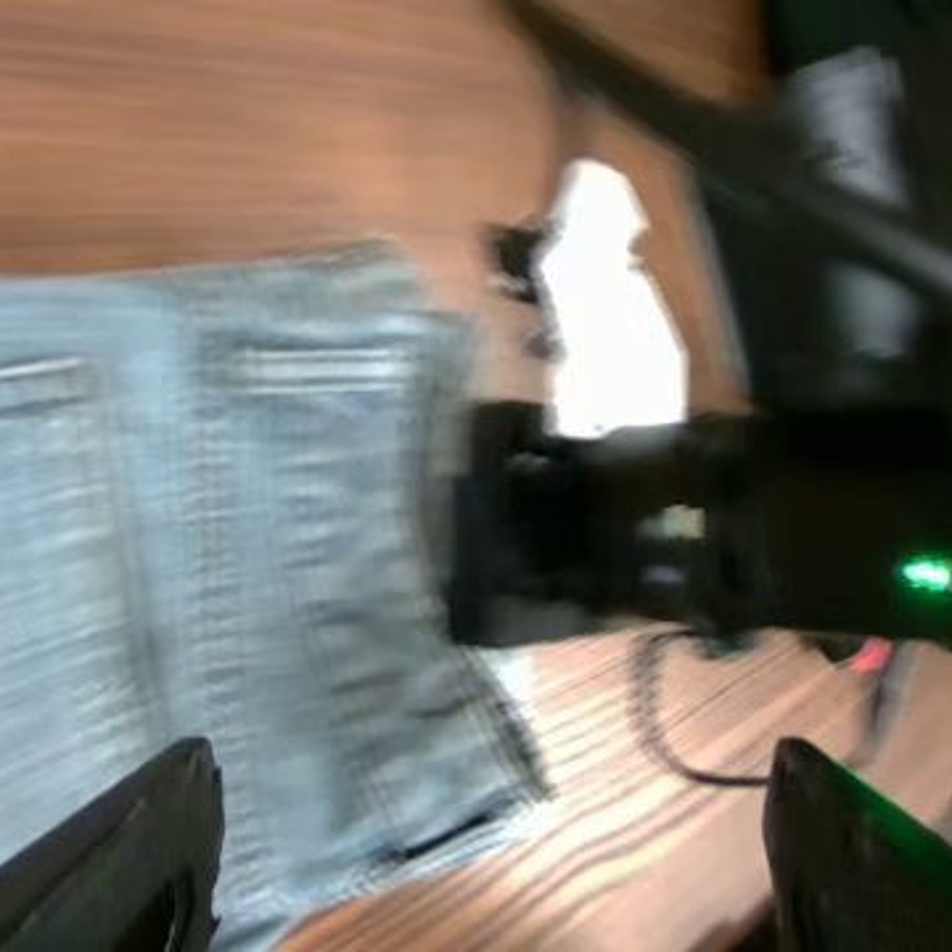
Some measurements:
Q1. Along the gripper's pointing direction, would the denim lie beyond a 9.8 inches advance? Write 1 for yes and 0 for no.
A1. 0

